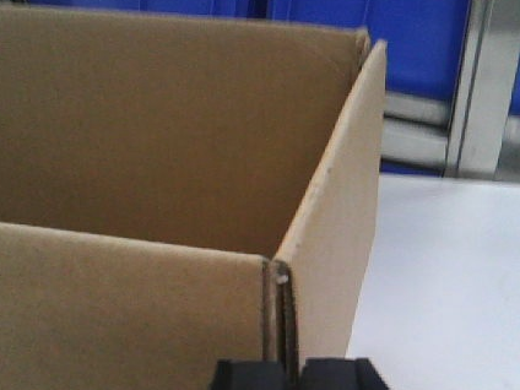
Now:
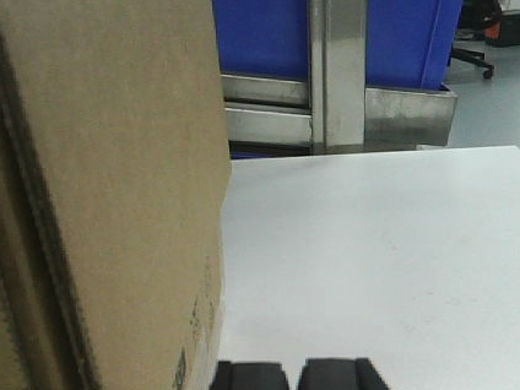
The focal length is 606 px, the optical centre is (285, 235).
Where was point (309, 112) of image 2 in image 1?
[447, 134]
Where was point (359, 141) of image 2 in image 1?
[492, 170]
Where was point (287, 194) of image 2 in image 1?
[413, 219]
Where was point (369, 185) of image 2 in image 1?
[494, 223]
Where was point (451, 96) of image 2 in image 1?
out of view
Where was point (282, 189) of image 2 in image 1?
[409, 212]
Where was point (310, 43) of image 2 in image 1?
[459, 75]
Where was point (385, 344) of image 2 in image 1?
out of view
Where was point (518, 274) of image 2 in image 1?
out of view
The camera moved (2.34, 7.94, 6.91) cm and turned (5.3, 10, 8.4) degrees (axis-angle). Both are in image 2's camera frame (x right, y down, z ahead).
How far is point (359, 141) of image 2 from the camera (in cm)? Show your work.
Same point in image 1: (492, 170)
Lens distortion: small
With the camera's turn undone = (492, 170) rotated by (-5.3, -10, -8.4) degrees = (372, 207)
Shift in y = 207 - 141 = 66 px
Pixels from centre = 207 - 235 = -28 px
Depth = (focal length · move down - pixels from centre · move ahead) / shift = (606 · 7.94 - (-28) · 6.91) / 66 = (4811.64 - (-193.48)) / 66 = 5005.12 / 66 = 75.8 cm
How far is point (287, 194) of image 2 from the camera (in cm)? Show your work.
Same point in image 1: (413, 219)
Lens distortion: small
With the camera's turn undone = (413, 219) rotated by (-5.3, -10, -8.4) degrees = (306, 264)
Shift in y = 264 - 194 = 70 px
Pixels from centre = 264 - 235 = 29 px
Depth = (focal length · move down - pixels from centre · move ahead) / shift = (606 · 7.94 - 29 · 6.91) / 70 = (4811.64 - 200.39) / 70 = 4611.25 / 70 = 65.9 cm
